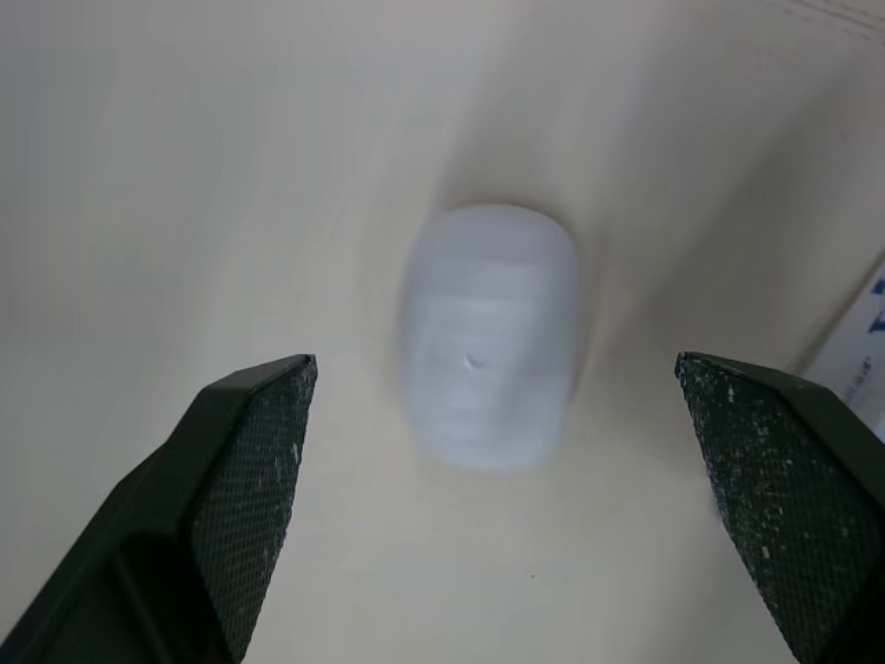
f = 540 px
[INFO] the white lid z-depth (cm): 11.8
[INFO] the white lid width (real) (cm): 4.1
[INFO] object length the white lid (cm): 6.0
